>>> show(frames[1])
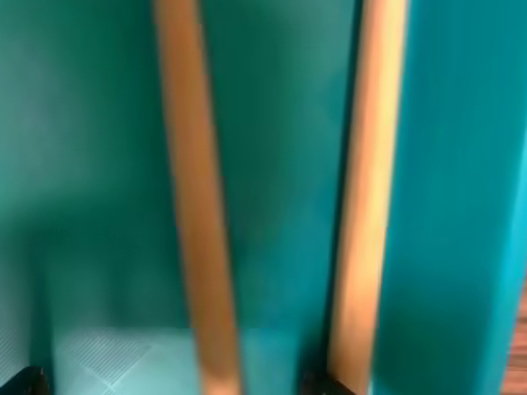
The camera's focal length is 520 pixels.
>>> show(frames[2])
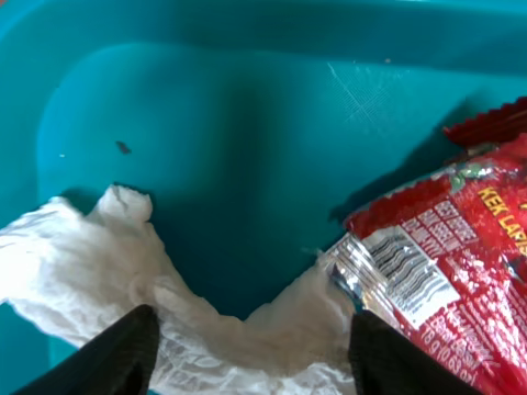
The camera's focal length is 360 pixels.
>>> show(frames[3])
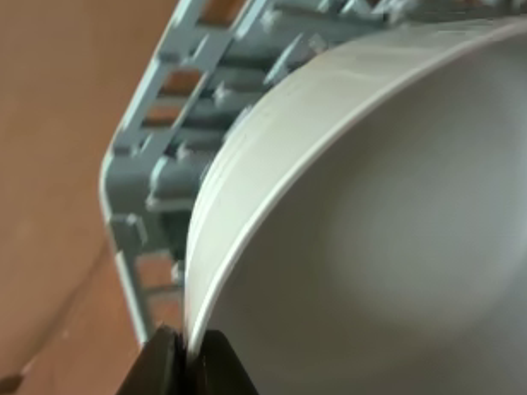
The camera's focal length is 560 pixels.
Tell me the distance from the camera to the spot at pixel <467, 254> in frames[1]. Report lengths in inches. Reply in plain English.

Its depth is about 3.2in.

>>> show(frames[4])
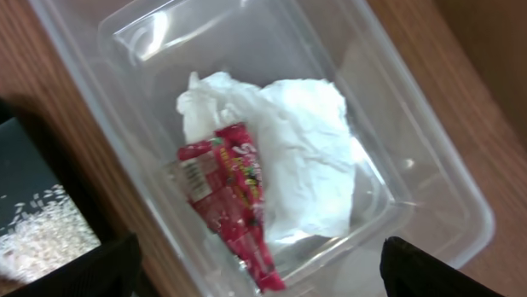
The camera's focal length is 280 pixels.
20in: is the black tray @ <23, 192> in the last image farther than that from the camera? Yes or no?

No

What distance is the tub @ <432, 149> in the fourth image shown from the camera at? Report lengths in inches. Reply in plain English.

Close to 7.9in.

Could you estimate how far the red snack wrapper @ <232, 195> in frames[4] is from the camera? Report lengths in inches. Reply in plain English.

Roughly 8.6in.

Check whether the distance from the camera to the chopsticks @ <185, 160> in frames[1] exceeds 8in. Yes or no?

No

